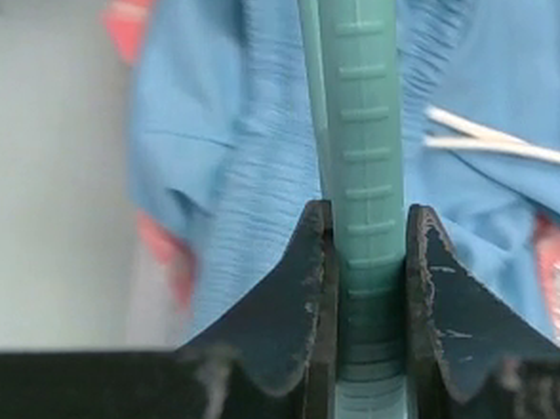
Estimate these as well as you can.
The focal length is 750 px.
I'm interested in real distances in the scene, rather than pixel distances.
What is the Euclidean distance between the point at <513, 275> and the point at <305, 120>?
13.8 cm
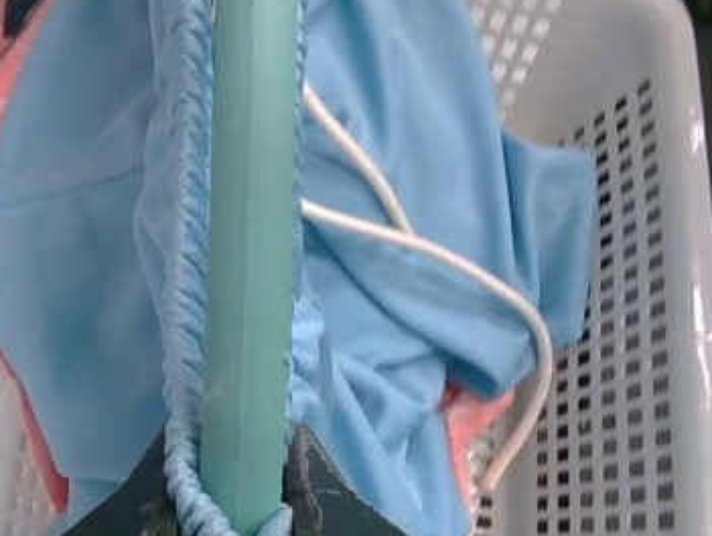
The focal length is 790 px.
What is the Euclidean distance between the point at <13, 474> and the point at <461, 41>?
26.3 cm
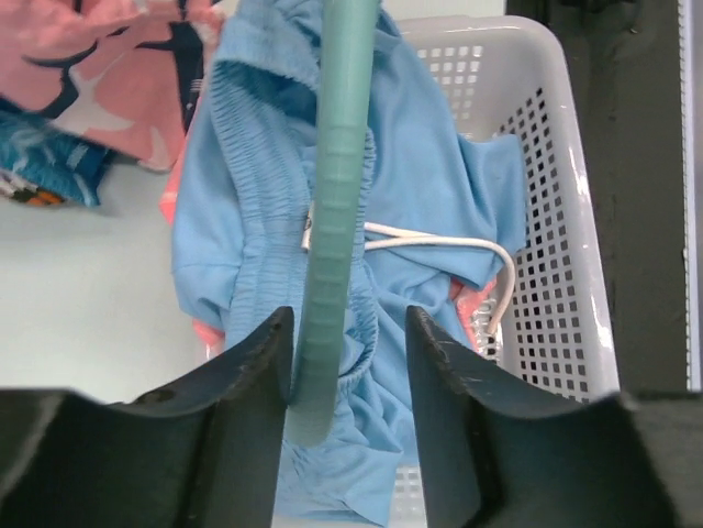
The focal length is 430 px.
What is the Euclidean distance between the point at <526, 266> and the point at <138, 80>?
35.6 cm
